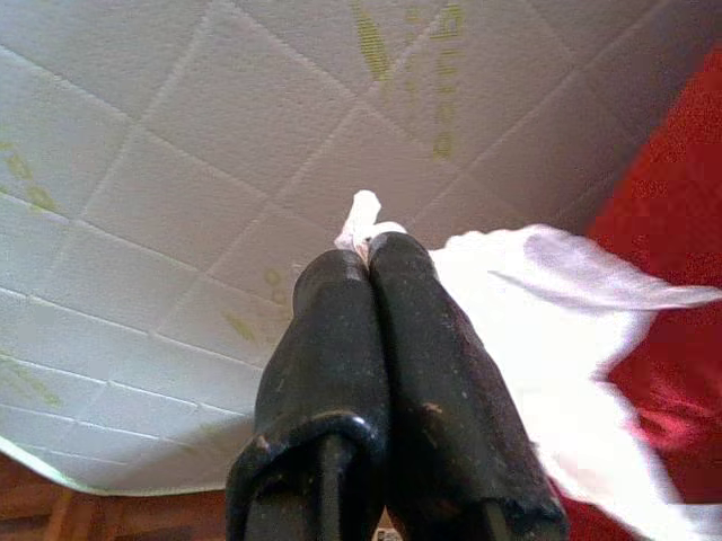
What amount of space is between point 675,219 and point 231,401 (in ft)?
1.62

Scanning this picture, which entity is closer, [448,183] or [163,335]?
[448,183]

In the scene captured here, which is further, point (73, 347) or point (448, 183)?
point (73, 347)

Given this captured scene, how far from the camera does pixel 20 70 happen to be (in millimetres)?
263

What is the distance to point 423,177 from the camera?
0.35 metres

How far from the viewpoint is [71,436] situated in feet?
1.93

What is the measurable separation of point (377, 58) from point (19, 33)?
7.91 inches

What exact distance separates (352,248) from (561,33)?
27.3 cm

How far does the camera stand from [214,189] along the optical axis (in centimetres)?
33.6

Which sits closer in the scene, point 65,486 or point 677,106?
point 677,106

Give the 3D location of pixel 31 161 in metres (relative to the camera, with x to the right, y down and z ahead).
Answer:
(-0.219, -0.071, 0.305)

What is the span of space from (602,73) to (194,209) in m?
0.31

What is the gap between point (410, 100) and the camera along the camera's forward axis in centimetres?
30.4

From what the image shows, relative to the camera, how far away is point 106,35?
0.837ft

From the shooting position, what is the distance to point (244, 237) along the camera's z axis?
1.218 feet

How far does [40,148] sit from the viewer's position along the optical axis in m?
0.30

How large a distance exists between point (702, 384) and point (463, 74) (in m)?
0.24

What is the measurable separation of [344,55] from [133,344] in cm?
35.1

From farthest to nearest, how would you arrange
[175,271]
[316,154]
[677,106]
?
[175,271] > [316,154] > [677,106]

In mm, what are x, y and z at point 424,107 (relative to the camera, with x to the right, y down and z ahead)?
(47, -110, 309)

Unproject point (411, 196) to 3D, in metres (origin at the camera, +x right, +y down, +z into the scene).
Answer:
(0.044, -0.056, 0.361)

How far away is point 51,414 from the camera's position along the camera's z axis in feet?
1.77

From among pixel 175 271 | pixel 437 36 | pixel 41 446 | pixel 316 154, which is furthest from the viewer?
pixel 41 446
